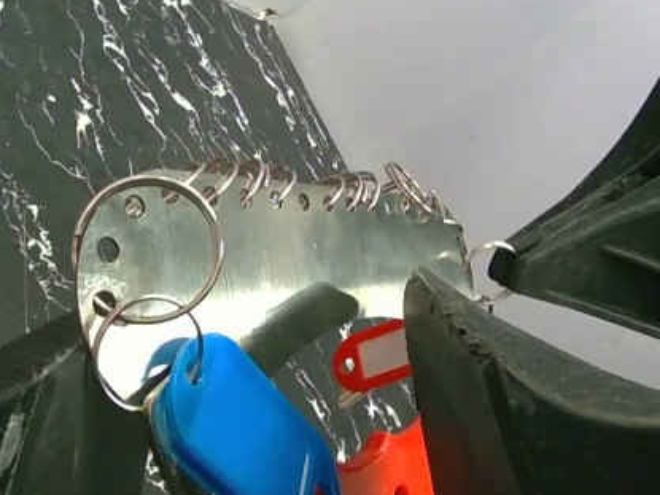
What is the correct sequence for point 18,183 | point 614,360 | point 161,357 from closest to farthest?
point 161,357, point 18,183, point 614,360

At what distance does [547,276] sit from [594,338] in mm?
615

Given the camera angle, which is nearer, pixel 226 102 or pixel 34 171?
pixel 34 171

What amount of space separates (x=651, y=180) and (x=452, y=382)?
171mm

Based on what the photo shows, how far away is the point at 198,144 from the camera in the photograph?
53.4cm

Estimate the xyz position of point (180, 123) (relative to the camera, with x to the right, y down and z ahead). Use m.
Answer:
(-0.129, -0.107, 0.524)

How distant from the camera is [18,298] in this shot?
31.0 centimetres

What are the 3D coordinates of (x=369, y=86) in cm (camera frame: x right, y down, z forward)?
(5.5, -22.4, 85.9)

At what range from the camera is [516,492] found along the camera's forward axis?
0.258ft

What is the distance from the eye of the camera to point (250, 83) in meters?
0.692

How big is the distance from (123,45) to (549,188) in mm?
525

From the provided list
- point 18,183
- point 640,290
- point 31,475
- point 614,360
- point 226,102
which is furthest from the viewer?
point 614,360

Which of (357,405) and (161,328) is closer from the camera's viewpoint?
(161,328)

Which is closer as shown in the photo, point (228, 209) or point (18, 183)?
point (228, 209)

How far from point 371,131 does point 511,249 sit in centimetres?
66.6

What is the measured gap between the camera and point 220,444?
0.105 metres

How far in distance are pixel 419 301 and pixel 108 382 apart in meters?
0.067

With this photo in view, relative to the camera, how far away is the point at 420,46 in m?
0.826

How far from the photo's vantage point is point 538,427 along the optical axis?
0.072 meters

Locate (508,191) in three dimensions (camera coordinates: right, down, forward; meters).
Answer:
(0.223, -0.071, 0.794)

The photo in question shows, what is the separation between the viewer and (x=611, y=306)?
23.0cm

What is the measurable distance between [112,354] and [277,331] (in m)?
0.038

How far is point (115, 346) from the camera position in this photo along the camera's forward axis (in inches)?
3.97
